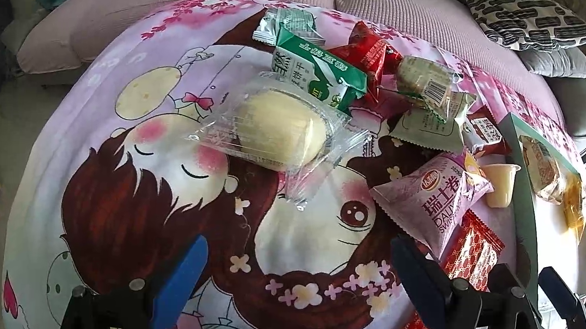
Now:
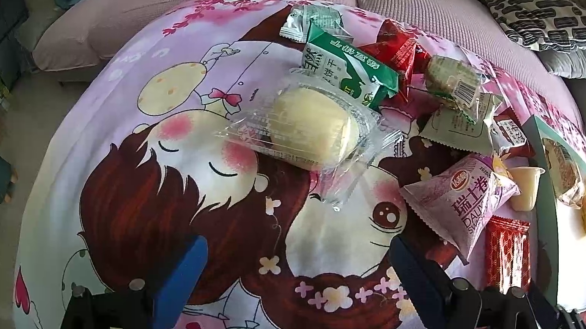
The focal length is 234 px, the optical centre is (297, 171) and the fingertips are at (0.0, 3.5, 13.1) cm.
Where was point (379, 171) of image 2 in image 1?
[347, 170]
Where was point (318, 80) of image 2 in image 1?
[286, 82]
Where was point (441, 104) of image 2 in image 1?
[412, 103]
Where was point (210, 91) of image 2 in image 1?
[183, 95]
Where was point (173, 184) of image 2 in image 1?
[147, 186]
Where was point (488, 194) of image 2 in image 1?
[459, 193]
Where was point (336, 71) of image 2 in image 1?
[304, 74]
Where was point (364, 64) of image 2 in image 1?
[331, 66]
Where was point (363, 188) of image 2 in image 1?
[332, 188]
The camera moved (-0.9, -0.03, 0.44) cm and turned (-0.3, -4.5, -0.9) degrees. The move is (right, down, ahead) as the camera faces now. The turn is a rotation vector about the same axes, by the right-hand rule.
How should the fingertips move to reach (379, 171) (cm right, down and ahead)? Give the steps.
Match in image 1: (347, 170)
Lens distortion: too large to triangulate
Depth by eye ≈ 15.7 cm
Right of the camera ≈ 5.7 cm
Down from the camera ≈ 0.0 cm
From the fingertips = (right, down, depth) − fingertips = (5.7, 0.0, 15.7) − (0.0, 3.5, 13.1) = (5.7, -3.5, 2.6) cm
Between the fingers? no
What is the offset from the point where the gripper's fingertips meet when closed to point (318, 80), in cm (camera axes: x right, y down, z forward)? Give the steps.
Match in image 1: (286, 82)
Lens distortion: too large to triangulate
Depth by eye ≈ 14.4 cm
Right of the camera ≈ 1.3 cm
Down from the camera ≈ -6.0 cm
From the fingertips = (right, down, depth) − fingertips = (1.3, -6.0, 14.4) − (0.0, 3.5, 13.1) = (1.3, -9.5, 1.3) cm
Between the fingers? no
